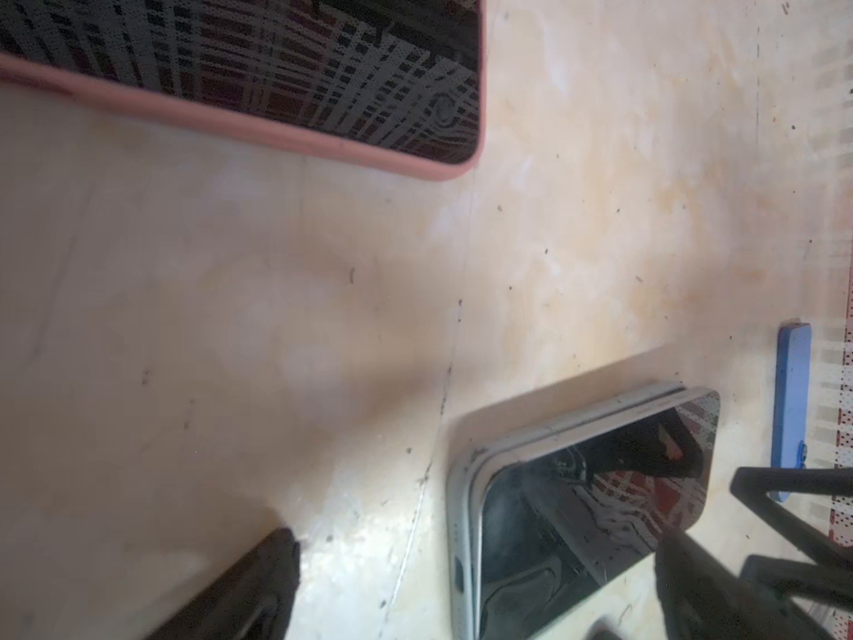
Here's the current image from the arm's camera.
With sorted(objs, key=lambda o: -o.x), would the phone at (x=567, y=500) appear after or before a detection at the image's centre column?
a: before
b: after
a
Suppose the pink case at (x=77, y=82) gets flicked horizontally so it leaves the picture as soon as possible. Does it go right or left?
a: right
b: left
b
